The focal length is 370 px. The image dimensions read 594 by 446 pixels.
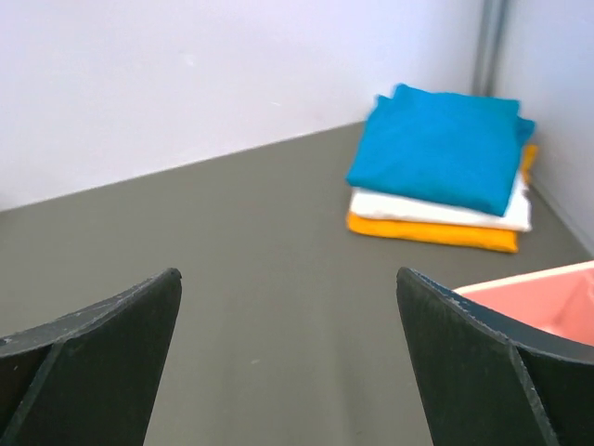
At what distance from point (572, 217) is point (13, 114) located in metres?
0.787

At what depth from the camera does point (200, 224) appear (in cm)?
52.6

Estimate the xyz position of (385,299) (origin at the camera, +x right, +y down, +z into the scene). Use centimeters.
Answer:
(9.3, 7.7, 38.1)

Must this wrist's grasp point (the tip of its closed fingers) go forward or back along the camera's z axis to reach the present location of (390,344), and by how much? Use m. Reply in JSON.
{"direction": "forward", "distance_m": 0.199}

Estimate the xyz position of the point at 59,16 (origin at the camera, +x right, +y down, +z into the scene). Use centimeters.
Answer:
(-30.4, -26.9, 46.1)

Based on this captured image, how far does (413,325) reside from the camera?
129 mm

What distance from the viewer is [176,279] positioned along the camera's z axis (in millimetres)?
143

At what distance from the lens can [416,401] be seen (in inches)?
12.16

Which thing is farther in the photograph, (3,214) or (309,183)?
(3,214)

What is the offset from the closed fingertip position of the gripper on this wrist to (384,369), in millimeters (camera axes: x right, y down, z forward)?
(84, 111, 184)

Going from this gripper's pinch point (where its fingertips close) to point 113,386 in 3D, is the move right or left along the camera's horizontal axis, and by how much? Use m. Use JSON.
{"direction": "left", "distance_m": 0.044}

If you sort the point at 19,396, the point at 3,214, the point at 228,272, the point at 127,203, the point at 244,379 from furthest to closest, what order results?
1. the point at 3,214
2. the point at 127,203
3. the point at 228,272
4. the point at 244,379
5. the point at 19,396

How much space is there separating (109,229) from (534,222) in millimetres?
580

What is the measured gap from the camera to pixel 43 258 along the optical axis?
0.553 meters

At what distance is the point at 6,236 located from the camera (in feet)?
2.023

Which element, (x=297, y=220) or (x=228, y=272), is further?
(x=297, y=220)

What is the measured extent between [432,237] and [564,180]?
19.5 centimetres

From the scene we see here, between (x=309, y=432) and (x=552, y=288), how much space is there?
232 millimetres

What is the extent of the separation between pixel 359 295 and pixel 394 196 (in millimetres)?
114

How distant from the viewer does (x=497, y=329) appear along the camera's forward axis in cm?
8.6

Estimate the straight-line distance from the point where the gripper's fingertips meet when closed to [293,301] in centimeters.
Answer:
26.2

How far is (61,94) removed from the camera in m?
0.530

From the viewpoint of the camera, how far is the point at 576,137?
0.408m

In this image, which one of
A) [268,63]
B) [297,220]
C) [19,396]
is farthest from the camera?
[268,63]

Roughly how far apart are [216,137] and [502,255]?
0.455 meters

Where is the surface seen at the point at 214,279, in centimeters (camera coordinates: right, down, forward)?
(-10.2, 6.6, 45.1)

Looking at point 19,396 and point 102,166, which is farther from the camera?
point 102,166
